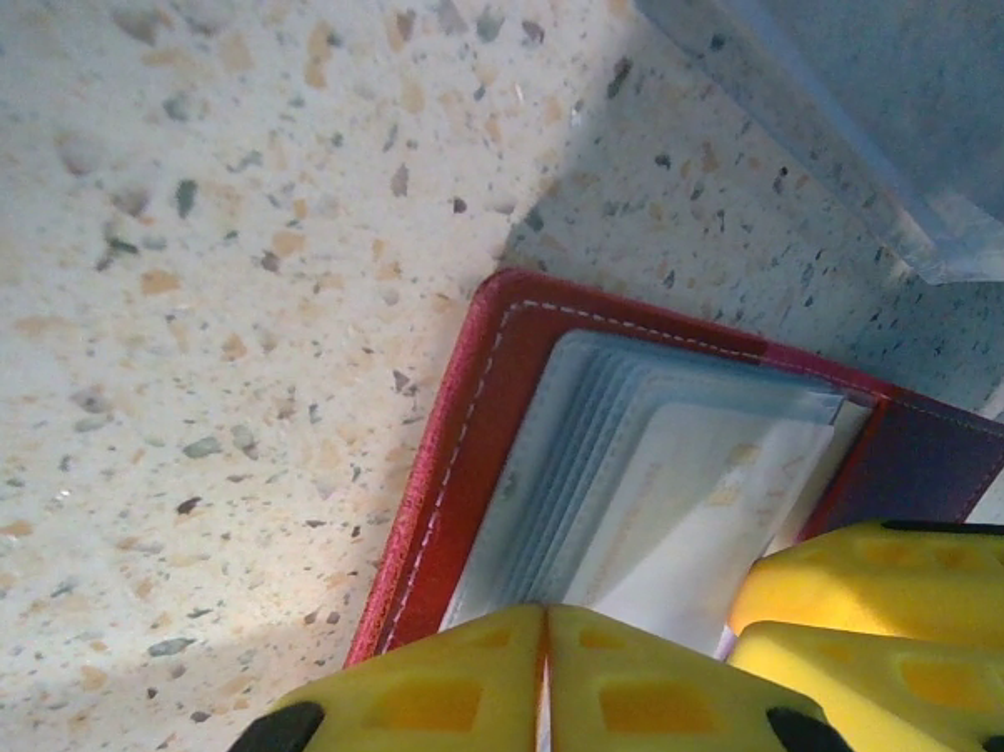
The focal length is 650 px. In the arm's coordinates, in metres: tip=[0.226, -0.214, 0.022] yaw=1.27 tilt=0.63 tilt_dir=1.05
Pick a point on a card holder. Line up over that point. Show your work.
Card holder: at (451, 451)
Spot straight below the gripper: (494, 577)
Gap right in the image ≈ -0.008 m
Gap up in the image ≈ 0.033 m
Image right, in the arm's axes = (cos(yaw), sin(yaw)) = (cos(1.27), sin(1.27)) = (0.296, 0.955)
Image up, in the arm's axes = (-sin(yaw), cos(yaw)) = (-0.955, 0.296)
Move = gap right * image right + gap up * image up = -0.008 * (0.296, 0.955) + 0.033 * (-0.955, 0.296) = (-0.034, 0.002) m
New position = tip + move = (0.226, -0.214) + (-0.034, 0.002) = (0.192, -0.212) m
Distance to move = sqrt((-0.034)^2 + 0.002^2) = 0.034 m
Already lined up (within 0.02 m)? 0.034 >= 0.02, so no
